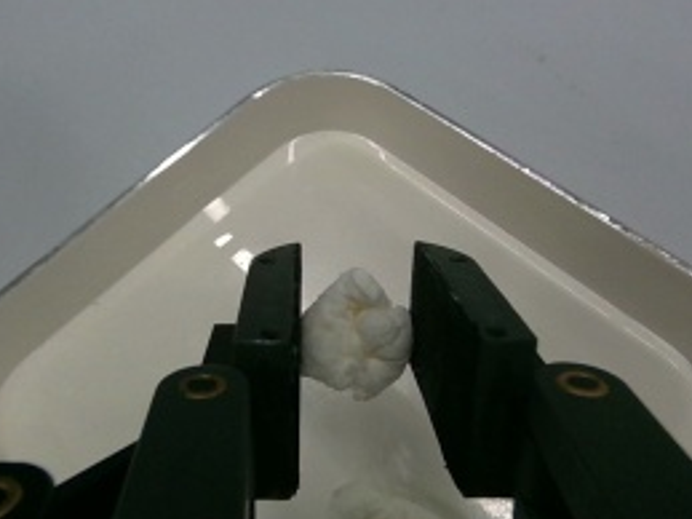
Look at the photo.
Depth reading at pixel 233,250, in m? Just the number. 0.160
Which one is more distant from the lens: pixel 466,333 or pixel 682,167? pixel 682,167
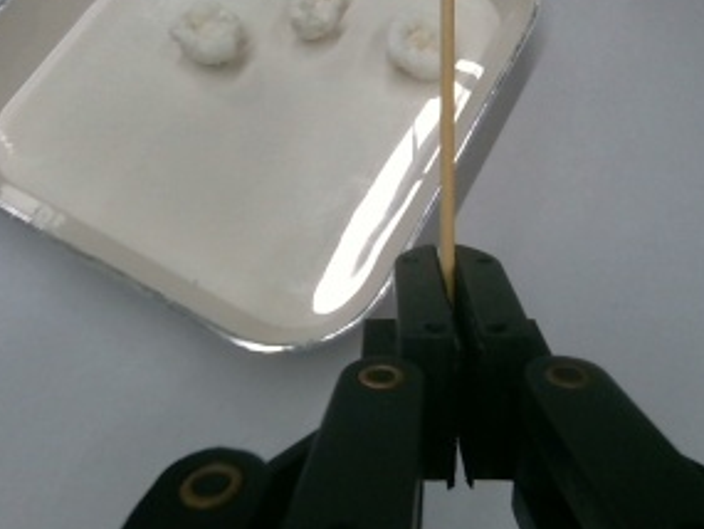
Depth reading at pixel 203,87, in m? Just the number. 0.176
